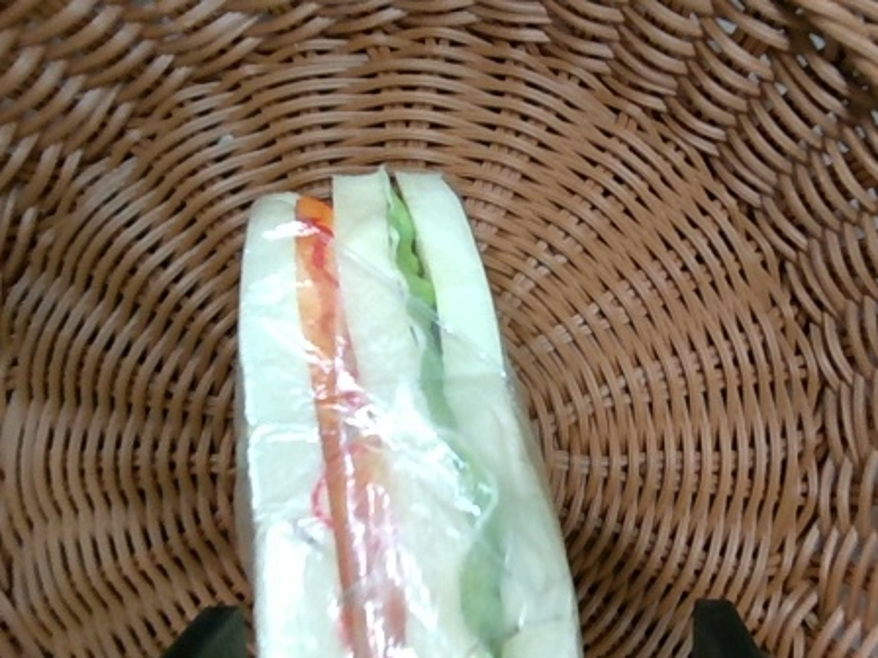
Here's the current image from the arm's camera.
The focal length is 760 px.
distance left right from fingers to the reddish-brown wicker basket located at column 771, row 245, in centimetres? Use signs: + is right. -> 7.9
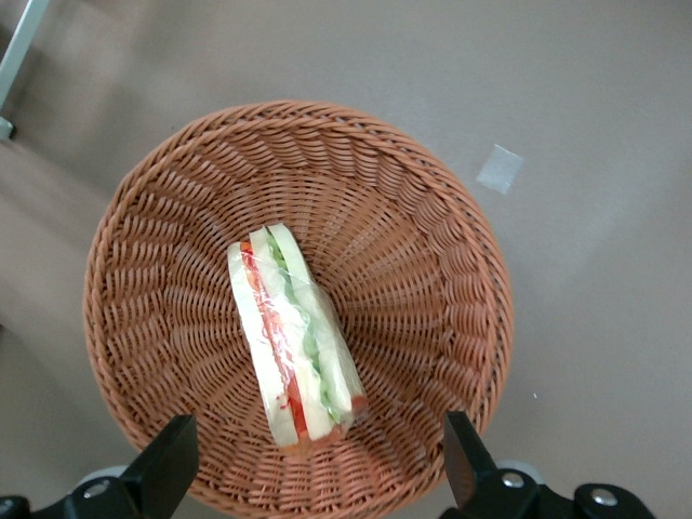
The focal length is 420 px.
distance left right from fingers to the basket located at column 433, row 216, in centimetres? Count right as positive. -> 7.0
